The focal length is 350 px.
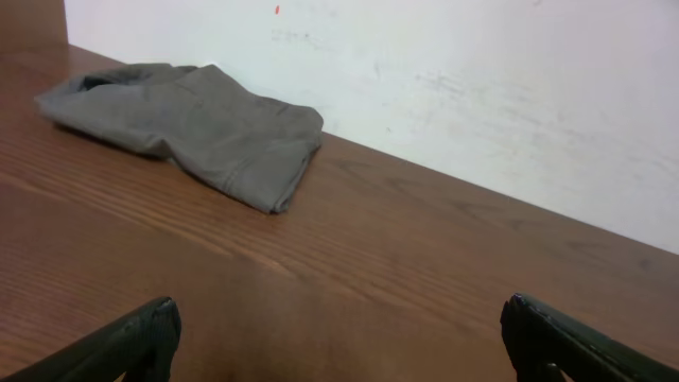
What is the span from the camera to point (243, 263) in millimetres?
314

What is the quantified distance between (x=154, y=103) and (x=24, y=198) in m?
0.175

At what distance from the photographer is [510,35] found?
49.5cm

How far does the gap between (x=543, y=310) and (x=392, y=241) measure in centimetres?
32.8

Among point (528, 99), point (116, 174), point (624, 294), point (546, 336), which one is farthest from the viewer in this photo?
point (528, 99)

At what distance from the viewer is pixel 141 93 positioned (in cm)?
42.7

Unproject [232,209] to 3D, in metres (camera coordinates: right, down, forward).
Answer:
(-0.117, 0.019, 0.371)

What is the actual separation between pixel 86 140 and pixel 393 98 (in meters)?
0.427

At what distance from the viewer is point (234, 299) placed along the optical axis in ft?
0.921

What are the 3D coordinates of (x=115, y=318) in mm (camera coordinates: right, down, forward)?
(-158, 89, 238)

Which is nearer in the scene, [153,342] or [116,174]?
[153,342]

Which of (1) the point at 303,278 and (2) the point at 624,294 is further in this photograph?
(2) the point at 624,294

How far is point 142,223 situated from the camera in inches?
12.50

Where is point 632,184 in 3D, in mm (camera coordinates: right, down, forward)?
(497, -13, 582)

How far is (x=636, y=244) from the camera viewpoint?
0.624m

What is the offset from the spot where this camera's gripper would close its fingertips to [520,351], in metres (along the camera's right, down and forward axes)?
(0.046, 0.007, -0.008)

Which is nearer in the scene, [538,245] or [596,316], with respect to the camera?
[596,316]

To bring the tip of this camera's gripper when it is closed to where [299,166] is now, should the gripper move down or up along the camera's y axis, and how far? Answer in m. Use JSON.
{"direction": "up", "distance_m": 0.065}

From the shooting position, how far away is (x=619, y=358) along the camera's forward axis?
64mm

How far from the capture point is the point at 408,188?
53.4 centimetres

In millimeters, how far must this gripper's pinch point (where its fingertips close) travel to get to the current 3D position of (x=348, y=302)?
228

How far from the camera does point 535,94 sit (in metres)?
0.531

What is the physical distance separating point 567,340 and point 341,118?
0.551 meters

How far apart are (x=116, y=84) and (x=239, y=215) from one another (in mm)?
277

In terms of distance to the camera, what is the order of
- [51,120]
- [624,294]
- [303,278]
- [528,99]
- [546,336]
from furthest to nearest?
[528,99], [624,294], [51,120], [303,278], [546,336]

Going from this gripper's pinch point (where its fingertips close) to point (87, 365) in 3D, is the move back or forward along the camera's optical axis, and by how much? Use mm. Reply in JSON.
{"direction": "back", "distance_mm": 34}

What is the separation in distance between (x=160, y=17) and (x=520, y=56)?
566 millimetres
